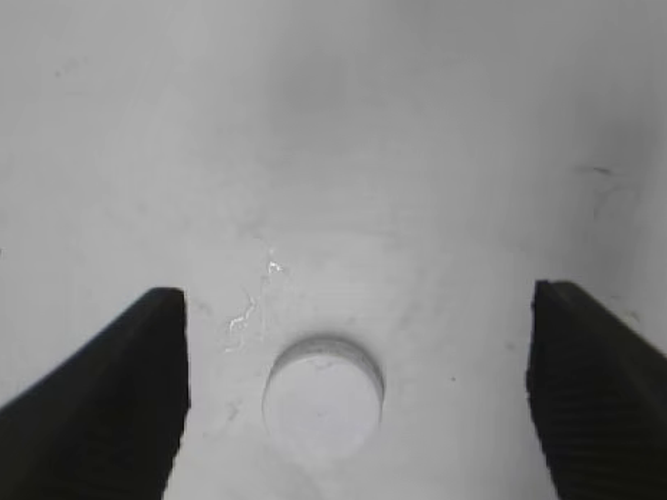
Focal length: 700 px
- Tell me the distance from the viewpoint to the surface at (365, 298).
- 9.3in.
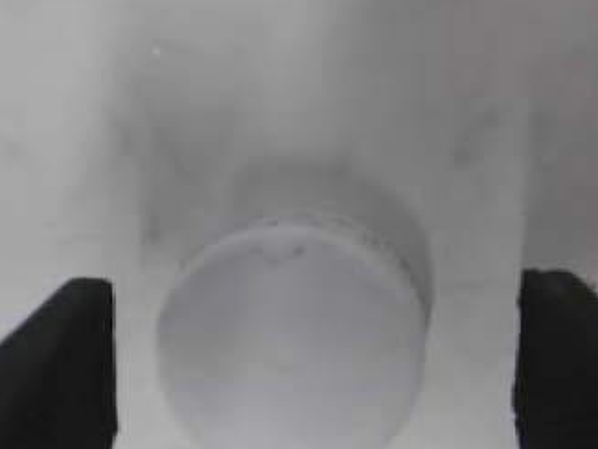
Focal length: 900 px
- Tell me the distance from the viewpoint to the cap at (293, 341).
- 5.5in.
